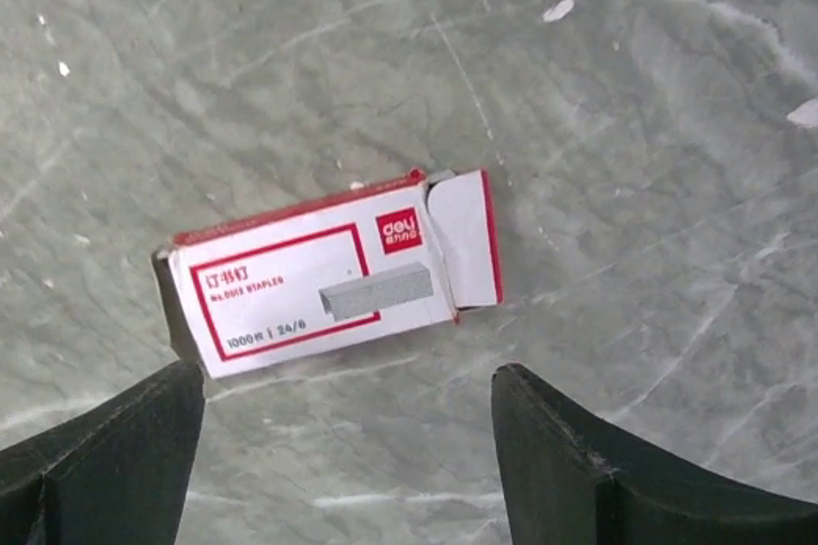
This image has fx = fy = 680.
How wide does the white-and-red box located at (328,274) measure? 3.8 cm
